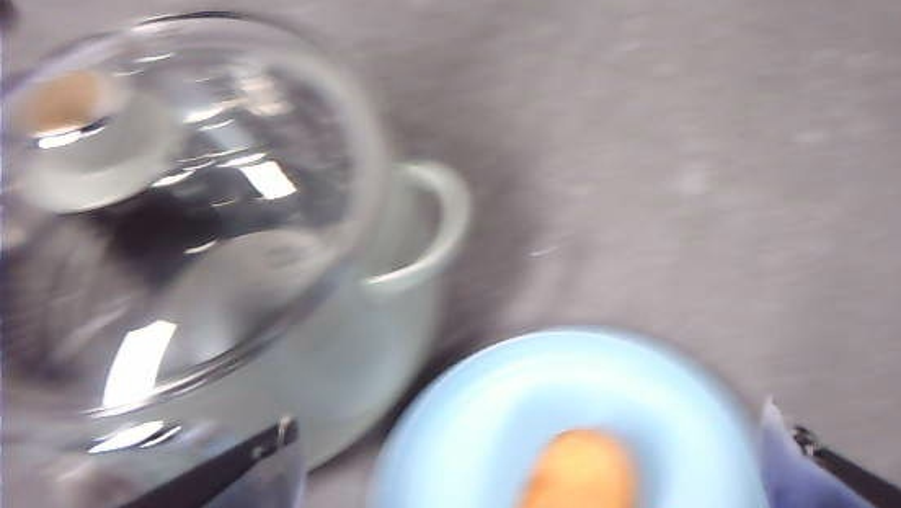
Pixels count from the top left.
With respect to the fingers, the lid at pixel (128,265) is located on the left.
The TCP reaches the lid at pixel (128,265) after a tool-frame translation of 24.2 cm left, 7.0 cm down and 30.4 cm forward.
